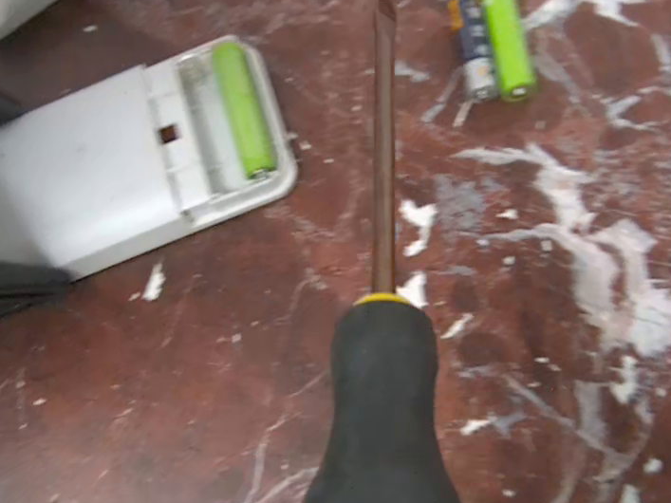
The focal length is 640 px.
**Question:** Estimate depth: the spot at pixel x=493, y=244.
Options: 20 centimetres | 9 centimetres
**Answer:** 20 centimetres

**Question:** Guess how far the spot at pixel x=464, y=459 is from the lens.
Options: 11 centimetres | 50 centimetres | 30 centimetres | 18 centimetres
**Answer:** 18 centimetres

**Question:** So is the spot at pixel x=305, y=346 further from the camera than 8.8 centimetres, would you say?
Options: Yes | No
**Answer:** Yes

**Question:** What is the direct line distance between the spot at pixel x=464, y=459 and the spot at pixel x=305, y=346?
Options: 9 centimetres | 6 centimetres
**Answer:** 6 centimetres

**Question:** camera to the spot at pixel x=538, y=420 distance pls
Options: 18 centimetres | 9 centimetres | 36 centimetres
**Answer:** 18 centimetres

**Question:** Depth to the spot at pixel x=540, y=214, please.
Options: 5 centimetres | 20 centimetres | 2 centimetres | 10 centimetres
**Answer:** 20 centimetres

**Question:** Quick check: how far is the spot at pixel x=538, y=420 from the spot at pixel x=493, y=244?
Options: 1 centimetre | 2 centimetres | 5 centimetres
**Answer:** 5 centimetres

**Question:** Based on this photo, what's the distance between the spot at pixel x=210, y=209 and the spot at pixel x=494, y=187?
Options: 6 centimetres | 9 centimetres
**Answer:** 9 centimetres

